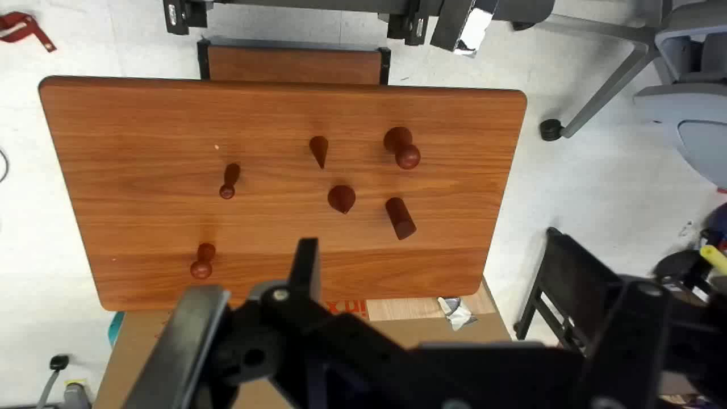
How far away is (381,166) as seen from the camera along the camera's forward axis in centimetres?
55.1

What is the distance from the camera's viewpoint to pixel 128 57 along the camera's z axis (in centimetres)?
111.9

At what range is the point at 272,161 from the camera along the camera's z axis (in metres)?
0.530

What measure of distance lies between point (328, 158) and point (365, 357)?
0.465 meters

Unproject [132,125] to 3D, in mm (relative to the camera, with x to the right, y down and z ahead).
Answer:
(-274, -95, 488)

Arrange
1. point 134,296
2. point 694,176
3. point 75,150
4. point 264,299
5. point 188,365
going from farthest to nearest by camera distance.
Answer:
point 694,176 > point 134,296 > point 75,150 > point 264,299 > point 188,365

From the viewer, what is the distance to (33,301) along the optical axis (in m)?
1.470

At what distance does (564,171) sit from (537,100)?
0.328 metres

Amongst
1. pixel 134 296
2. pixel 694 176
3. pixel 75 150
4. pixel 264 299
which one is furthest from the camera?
pixel 694 176

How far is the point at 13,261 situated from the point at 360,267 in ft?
4.525

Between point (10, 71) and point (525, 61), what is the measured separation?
56.02 inches

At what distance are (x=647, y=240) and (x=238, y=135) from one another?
1.818 metres

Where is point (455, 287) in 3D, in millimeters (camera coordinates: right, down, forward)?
(144, 131, 670)

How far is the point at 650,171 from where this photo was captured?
1.555 m

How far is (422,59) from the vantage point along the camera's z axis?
120.4cm

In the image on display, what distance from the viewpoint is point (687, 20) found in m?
0.723

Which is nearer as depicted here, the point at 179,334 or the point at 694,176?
the point at 179,334

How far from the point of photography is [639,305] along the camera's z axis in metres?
0.111

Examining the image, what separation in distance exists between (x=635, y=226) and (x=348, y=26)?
138.5 cm

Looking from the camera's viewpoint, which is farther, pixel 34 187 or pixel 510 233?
pixel 510 233

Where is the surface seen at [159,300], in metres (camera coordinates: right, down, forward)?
(-0.304, 0.139, 0.615)

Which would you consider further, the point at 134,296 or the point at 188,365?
the point at 134,296

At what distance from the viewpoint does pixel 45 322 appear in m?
1.522
